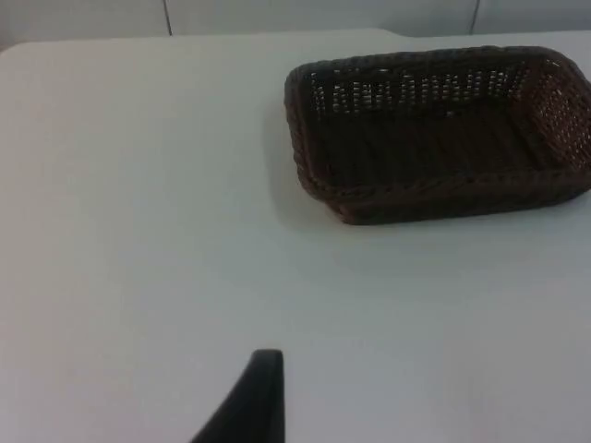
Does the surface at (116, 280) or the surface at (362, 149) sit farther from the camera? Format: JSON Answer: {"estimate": "surface at (362, 149)"}
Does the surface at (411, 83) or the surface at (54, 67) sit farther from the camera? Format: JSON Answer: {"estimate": "surface at (54, 67)"}
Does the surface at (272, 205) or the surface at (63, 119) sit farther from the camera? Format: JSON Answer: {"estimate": "surface at (63, 119)"}
